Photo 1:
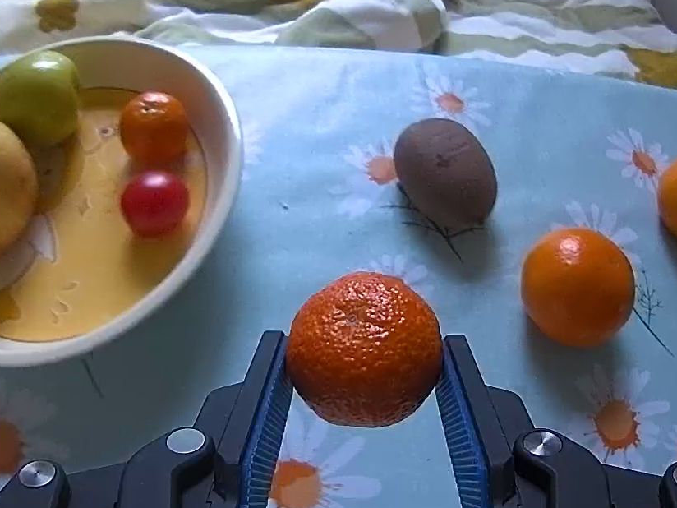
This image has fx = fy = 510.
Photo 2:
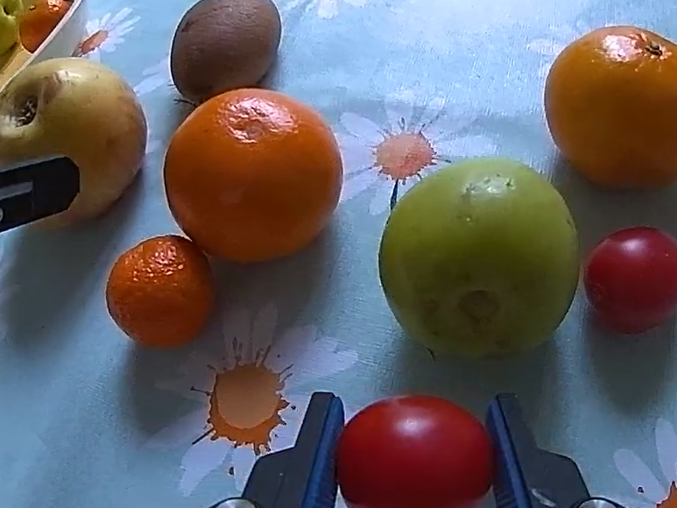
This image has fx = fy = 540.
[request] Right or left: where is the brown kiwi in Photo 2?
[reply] Left
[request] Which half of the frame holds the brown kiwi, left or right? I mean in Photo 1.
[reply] Right
